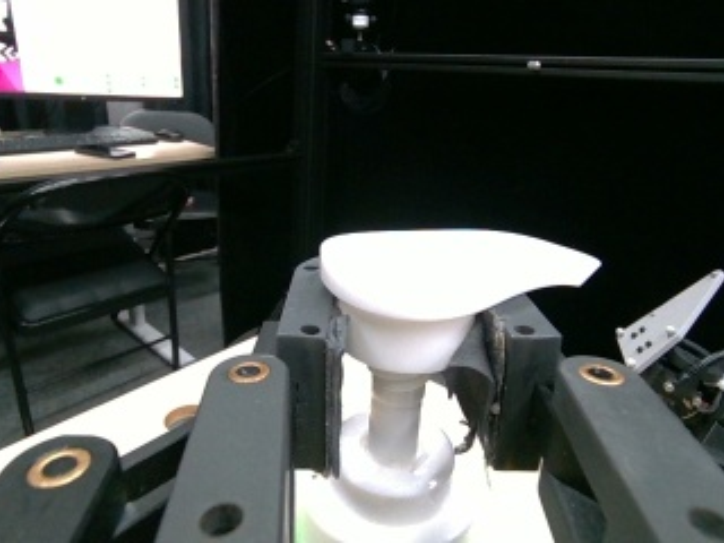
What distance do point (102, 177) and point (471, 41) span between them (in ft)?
2.839

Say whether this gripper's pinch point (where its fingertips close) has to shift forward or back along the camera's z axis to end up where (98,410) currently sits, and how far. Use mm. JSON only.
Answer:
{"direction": "forward", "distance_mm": 409}

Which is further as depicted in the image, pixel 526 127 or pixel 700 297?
pixel 526 127

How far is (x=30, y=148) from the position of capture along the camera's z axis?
1226 millimetres

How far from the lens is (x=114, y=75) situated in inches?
57.24

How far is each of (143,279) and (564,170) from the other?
109.0 centimetres

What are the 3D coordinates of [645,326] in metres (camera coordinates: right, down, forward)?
(0.197, 0.038, 0.342)

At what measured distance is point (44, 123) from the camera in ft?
5.397

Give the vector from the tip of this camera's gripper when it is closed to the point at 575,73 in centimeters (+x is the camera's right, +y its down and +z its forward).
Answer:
(40.3, -38.8, 83.3)

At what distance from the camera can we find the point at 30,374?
5.093 feet

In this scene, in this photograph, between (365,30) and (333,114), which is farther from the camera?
(333,114)

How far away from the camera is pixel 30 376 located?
1544 mm

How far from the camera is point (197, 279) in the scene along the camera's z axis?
2277 millimetres

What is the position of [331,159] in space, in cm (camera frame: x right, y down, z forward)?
(-9.5, -34.4, 150.7)

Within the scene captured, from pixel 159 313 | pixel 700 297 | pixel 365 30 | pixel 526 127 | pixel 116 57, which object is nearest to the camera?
pixel 700 297

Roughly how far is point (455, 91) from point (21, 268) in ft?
3.869

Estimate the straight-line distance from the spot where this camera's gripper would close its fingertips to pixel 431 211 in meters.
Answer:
1.234

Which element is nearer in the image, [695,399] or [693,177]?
[695,399]

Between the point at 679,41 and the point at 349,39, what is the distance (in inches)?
30.34

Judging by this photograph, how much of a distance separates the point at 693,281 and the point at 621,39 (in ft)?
1.606

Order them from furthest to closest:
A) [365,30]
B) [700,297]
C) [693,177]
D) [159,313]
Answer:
[159,313], [365,30], [693,177], [700,297]

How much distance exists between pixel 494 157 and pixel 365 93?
1.400 feet

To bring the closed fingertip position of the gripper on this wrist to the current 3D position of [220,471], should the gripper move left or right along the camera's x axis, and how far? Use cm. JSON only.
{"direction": "left", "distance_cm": 2.3}

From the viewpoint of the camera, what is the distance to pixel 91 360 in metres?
1.653

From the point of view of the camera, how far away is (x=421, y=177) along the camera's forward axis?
4.327ft

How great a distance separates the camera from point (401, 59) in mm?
1196

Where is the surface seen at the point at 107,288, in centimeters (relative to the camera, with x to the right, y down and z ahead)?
(-65.9, 4.4, 125.4)
